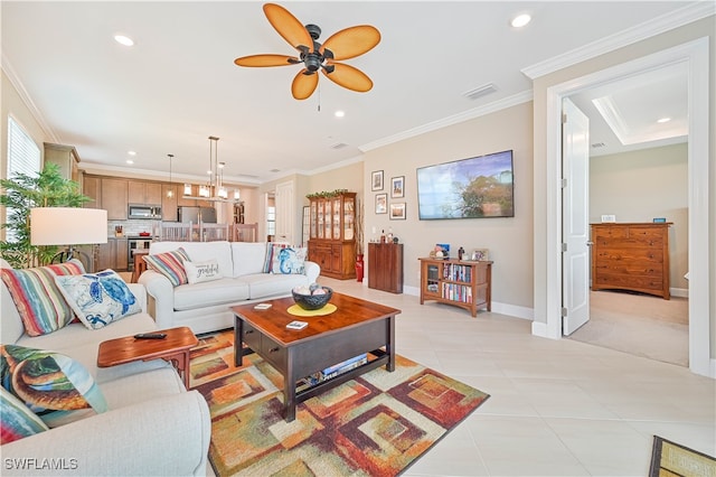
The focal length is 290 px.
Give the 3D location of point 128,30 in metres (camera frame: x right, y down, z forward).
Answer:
(-1.86, -1.68, 2.35)

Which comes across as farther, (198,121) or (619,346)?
(198,121)

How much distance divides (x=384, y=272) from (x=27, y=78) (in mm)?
5049

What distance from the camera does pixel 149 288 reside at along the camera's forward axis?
261 cm

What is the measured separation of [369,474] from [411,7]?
2888mm

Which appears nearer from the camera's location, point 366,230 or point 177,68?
point 177,68

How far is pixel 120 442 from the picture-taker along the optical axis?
27.5 inches

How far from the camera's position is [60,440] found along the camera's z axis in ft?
2.15

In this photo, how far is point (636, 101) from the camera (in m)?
3.60

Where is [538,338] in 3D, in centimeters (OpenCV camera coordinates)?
(180, 100, 288)

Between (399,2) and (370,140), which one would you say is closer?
(399,2)

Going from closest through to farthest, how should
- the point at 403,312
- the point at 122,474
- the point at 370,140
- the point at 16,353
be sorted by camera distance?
1. the point at 122,474
2. the point at 16,353
3. the point at 403,312
4. the point at 370,140

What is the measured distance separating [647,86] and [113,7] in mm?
5128

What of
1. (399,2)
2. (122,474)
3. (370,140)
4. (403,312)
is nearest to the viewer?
(122,474)

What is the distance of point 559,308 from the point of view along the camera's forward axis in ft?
9.48

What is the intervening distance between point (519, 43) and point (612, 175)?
14.7 ft

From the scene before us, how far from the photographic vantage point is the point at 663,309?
392 cm

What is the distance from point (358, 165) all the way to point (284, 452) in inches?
228

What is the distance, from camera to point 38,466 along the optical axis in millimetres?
604

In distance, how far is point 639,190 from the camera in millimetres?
5141

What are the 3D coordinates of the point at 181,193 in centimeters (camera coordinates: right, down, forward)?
(-496, -127, 814)

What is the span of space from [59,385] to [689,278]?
370 cm

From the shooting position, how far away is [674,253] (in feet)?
15.7
